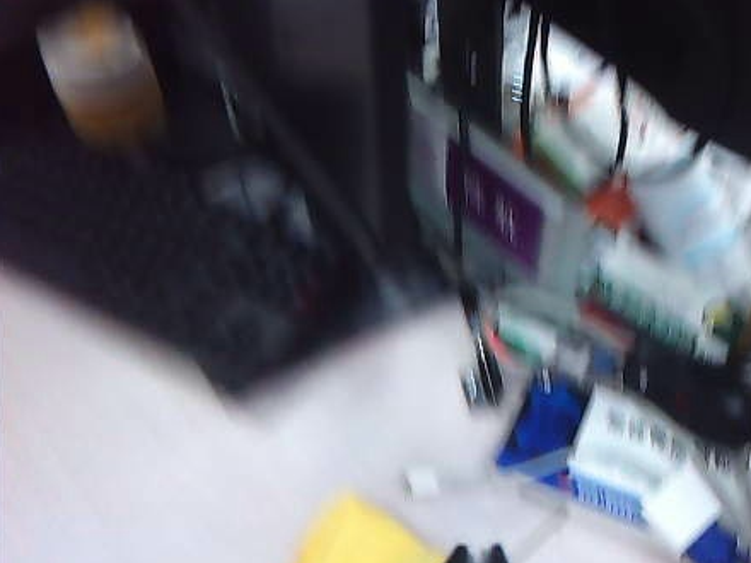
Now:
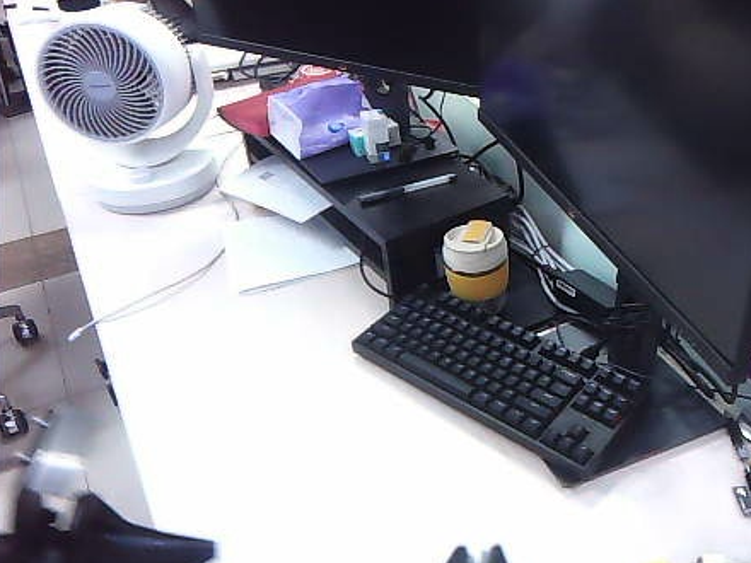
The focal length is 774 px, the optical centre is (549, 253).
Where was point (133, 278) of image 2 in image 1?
out of view
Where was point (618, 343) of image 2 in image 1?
[317, 190]
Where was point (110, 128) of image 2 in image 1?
out of view
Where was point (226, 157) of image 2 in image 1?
out of view
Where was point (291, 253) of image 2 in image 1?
out of view
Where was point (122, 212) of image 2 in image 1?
out of view
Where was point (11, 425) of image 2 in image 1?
out of view
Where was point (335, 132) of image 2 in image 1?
out of view
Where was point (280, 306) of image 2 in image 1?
out of view
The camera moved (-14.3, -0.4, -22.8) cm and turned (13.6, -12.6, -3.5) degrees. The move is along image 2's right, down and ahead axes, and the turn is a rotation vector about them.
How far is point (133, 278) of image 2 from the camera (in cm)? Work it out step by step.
Same point in image 1: out of view, so can't triangulate
Depth ≈ 112.9 cm
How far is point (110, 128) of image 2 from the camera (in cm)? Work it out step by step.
Same point in image 1: out of view, so can't triangulate
Depth ≈ 119.5 cm
